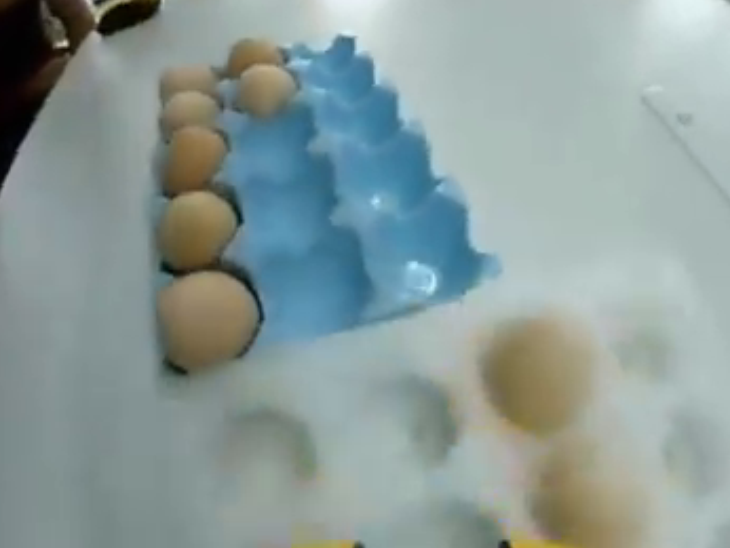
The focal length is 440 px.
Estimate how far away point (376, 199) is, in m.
0.196
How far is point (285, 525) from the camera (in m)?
0.129
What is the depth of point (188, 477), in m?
0.134
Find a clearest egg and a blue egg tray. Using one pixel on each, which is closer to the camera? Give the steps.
Clearest egg: pixel (543, 367), depth ≈ 14.2 cm
Blue egg tray: pixel (363, 213), depth ≈ 18.2 cm
Depths: 14.2 < 18.2
Closer to the camera: clearest egg
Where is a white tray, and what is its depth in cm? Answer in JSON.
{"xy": [680, 447], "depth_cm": 15.2}
